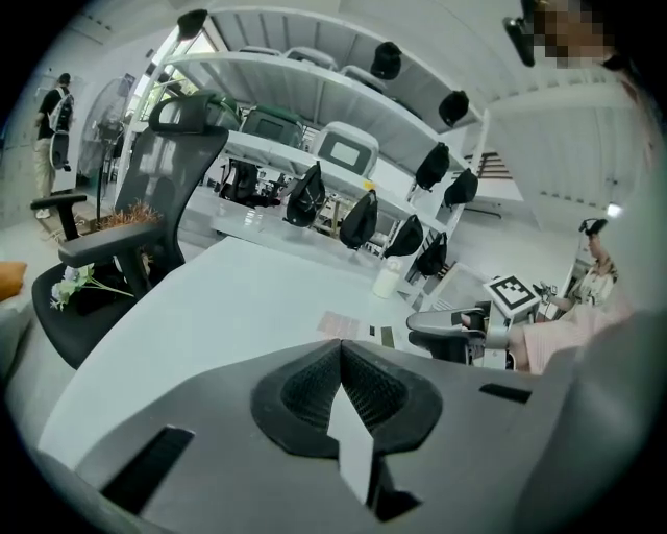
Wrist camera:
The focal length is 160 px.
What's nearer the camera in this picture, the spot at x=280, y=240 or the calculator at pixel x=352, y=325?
The calculator at pixel x=352, y=325 is nearer.
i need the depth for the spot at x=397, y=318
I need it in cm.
Its depth is about 40.8 cm.
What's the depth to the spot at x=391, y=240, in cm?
139.7 cm or so.
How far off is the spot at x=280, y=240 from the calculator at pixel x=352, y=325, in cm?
~54.0 cm
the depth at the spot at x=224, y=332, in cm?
I'd say 18.1 cm.
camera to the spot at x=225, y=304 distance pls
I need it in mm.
Around 227 mm.
